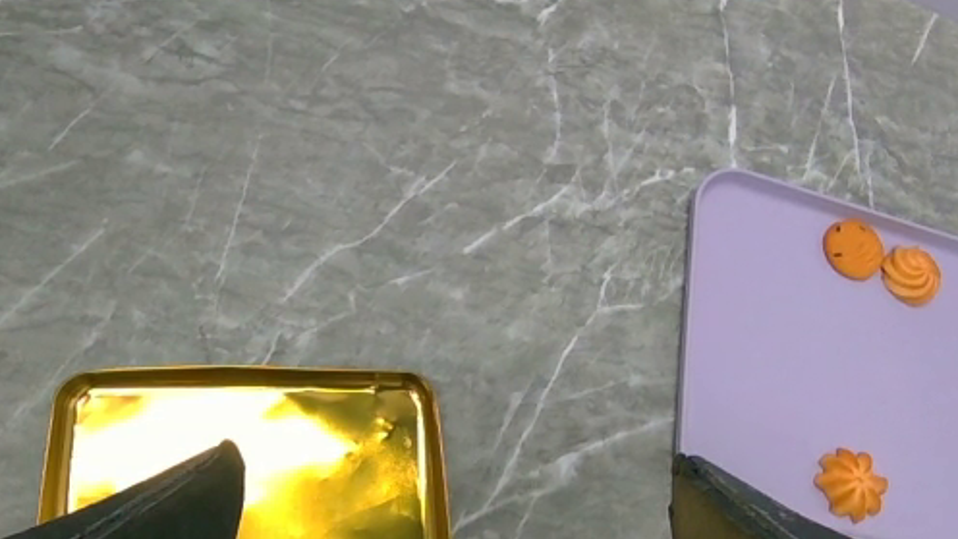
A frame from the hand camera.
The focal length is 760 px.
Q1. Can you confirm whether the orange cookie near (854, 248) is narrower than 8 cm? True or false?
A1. True

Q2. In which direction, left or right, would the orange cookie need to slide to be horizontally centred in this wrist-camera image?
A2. Left

